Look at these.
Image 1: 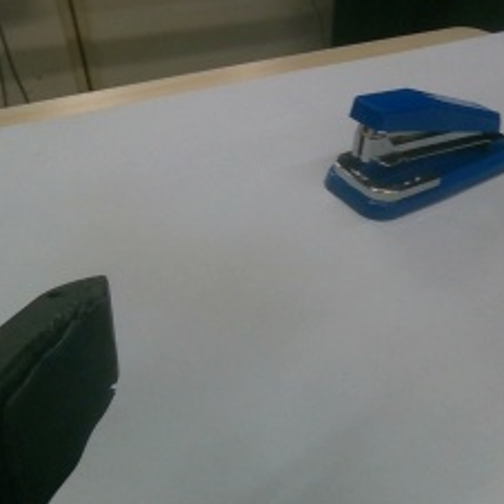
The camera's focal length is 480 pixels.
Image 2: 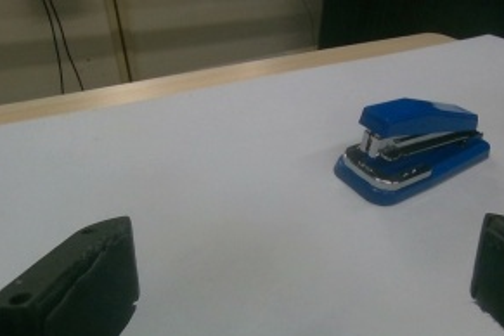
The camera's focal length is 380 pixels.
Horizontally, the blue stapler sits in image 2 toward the right.
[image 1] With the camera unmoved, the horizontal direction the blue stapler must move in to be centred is left.
